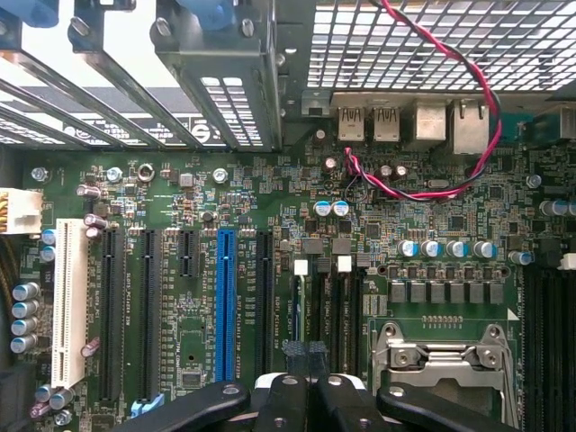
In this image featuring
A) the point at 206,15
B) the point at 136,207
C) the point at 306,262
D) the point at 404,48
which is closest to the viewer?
the point at 206,15

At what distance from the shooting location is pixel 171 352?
0.192 metres

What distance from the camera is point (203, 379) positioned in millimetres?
191

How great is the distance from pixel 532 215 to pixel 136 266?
0.219m

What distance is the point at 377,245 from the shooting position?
19.3 cm

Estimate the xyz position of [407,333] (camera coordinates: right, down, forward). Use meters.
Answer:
(0.065, 0.061, 0.191)

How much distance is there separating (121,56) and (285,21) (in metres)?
0.048

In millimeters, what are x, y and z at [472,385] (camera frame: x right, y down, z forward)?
(96, 86, 182)

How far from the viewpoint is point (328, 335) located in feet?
0.623

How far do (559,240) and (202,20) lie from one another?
20.9cm

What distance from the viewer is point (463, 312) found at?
191 mm

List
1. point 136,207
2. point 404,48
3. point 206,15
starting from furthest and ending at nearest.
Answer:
point 136,207 > point 404,48 > point 206,15

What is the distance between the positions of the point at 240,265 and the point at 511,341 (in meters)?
0.153

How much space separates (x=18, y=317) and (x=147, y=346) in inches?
2.73

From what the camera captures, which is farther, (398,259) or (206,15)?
(398,259)

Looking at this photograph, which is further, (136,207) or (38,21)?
(136,207)

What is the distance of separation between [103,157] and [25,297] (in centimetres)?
8.4

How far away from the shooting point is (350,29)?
11.0 cm

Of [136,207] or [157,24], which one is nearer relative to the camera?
[157,24]

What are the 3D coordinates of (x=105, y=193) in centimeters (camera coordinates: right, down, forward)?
(-10.0, -1.4, 19.5)

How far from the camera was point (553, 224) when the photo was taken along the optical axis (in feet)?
0.632

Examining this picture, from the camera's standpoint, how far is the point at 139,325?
19.1 centimetres

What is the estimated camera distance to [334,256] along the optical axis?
7.48 inches
